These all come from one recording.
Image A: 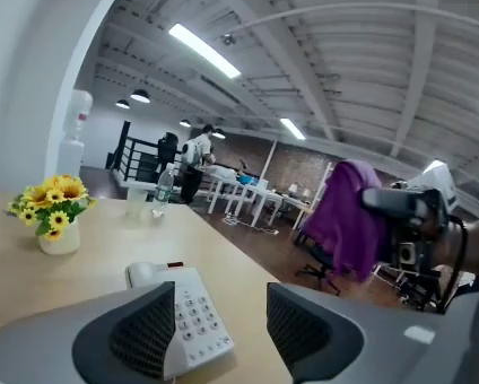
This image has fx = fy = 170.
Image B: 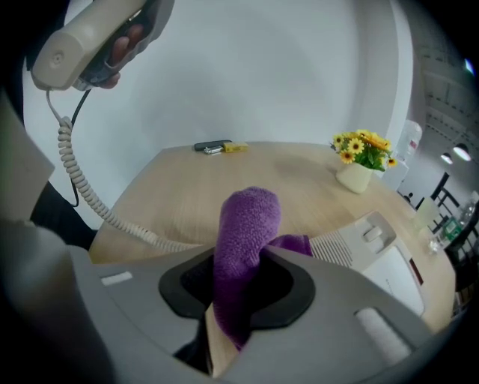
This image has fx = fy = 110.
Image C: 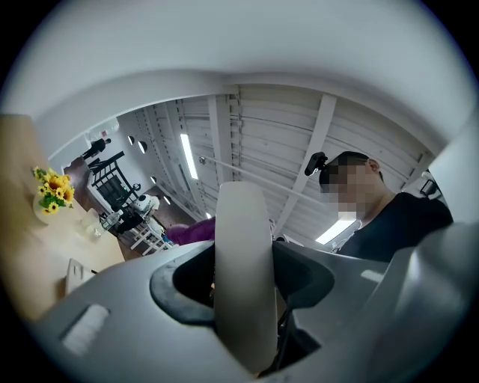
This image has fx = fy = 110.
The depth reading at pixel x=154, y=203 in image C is 233 cm.
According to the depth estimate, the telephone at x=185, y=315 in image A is 25 cm from the camera.
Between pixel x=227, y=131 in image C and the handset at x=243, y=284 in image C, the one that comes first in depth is the handset at x=243, y=284 in image C.
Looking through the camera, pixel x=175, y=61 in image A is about 318 cm away.
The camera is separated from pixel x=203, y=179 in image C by 380 cm.
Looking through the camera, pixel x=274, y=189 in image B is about 25 cm away.
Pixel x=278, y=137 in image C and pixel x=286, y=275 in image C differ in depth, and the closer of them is pixel x=286, y=275 in image C.
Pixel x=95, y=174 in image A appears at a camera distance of 297 cm.
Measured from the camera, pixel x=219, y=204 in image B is 21 cm away.
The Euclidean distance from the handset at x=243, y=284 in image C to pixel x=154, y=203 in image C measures 308 cm.
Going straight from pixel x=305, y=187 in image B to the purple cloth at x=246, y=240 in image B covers 24 cm.
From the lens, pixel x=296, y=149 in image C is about 163 cm away.
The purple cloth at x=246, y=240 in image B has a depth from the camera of 8 cm.
